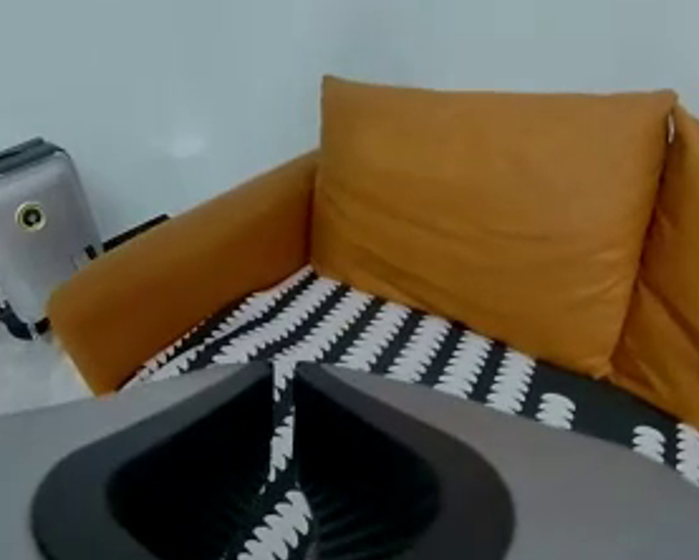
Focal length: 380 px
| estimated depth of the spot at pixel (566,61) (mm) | 424 |
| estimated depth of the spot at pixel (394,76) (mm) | 576 |
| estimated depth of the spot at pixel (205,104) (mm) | 924 |
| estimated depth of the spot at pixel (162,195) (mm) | 1314 |
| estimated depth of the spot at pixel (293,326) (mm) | 596 |
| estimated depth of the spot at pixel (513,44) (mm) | 449 |
